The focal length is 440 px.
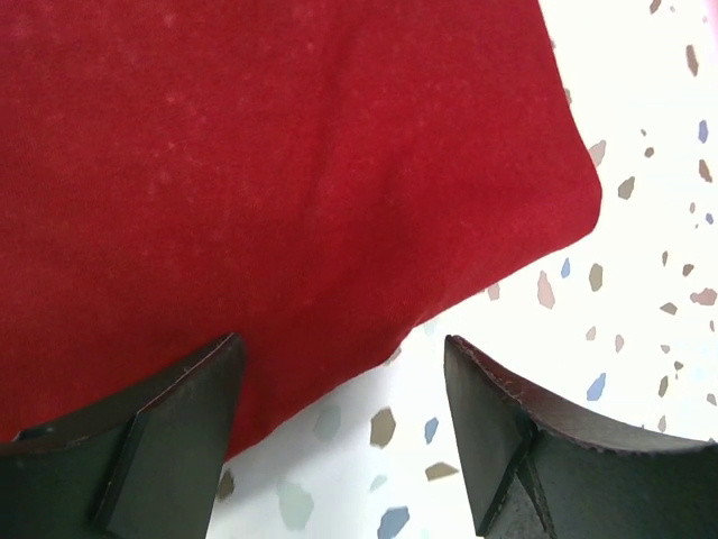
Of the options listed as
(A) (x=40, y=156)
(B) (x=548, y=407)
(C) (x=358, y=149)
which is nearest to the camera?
(B) (x=548, y=407)

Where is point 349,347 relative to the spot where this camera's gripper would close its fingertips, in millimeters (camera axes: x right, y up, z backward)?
(2, -2, -6)

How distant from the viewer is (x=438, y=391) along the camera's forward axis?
0.631 ft

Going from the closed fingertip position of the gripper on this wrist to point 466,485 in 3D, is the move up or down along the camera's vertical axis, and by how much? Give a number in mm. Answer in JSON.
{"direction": "down", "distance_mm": 34}

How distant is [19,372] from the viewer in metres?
0.123

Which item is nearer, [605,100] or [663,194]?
[605,100]

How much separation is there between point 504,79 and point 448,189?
63mm

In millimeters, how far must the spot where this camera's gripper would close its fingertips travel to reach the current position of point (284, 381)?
23

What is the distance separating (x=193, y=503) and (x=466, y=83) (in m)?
0.179

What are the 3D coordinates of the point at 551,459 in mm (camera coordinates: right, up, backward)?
(29, -29, -67)

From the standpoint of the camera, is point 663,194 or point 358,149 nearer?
point 358,149

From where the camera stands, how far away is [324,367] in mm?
152

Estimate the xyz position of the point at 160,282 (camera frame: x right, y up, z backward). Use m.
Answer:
(-0.064, -0.003, -0.136)

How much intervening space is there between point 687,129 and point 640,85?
0.051 metres

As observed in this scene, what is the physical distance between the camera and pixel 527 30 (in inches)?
7.90

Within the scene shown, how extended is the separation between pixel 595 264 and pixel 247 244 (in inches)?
7.42

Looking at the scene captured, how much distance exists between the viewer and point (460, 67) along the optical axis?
18.4 cm

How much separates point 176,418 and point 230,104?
10.0 cm

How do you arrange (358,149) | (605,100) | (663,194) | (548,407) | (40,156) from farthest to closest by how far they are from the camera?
(663,194) → (605,100) → (358,149) → (40,156) → (548,407)

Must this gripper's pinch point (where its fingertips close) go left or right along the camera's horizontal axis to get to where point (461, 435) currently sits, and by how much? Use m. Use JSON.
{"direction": "right", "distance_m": 0.036}

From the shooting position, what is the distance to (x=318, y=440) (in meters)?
0.168

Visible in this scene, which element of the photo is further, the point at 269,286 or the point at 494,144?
the point at 494,144

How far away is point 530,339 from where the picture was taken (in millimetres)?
216

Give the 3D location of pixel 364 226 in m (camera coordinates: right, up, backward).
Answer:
(-0.001, 0.017, -0.161)

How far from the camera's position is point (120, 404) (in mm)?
87

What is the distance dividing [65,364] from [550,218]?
7.58 inches

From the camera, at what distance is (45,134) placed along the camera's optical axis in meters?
0.125
